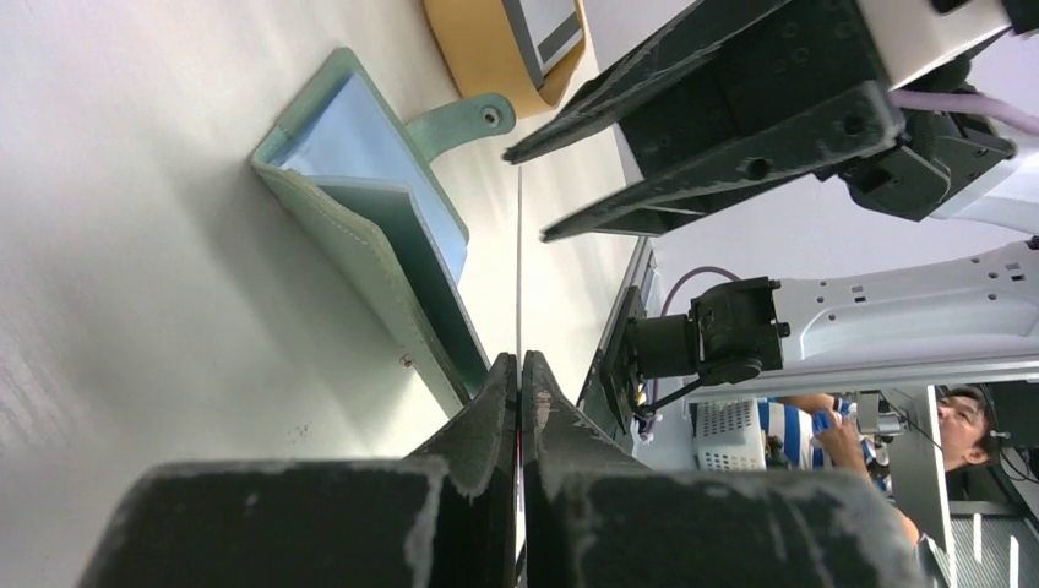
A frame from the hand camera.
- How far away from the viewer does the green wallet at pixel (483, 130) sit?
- 0.240 m
